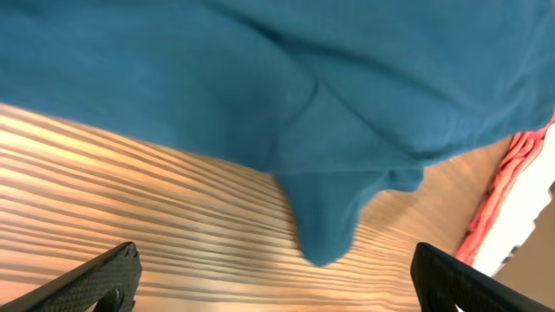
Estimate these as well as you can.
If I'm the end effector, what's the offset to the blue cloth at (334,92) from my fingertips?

2 inches to the right, 1 inch up and 7 inches forward

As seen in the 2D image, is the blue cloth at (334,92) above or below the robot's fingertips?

above

